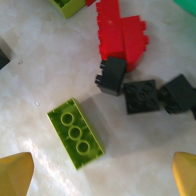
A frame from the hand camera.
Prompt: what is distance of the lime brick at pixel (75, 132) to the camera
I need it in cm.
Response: 16.6cm.

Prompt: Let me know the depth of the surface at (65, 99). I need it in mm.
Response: 186mm.

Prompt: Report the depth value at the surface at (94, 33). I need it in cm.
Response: 19.4cm.

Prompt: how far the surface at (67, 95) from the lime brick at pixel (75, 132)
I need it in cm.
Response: 4.6cm.

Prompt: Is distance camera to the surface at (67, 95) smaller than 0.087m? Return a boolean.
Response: False

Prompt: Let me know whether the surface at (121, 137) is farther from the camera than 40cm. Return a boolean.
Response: False

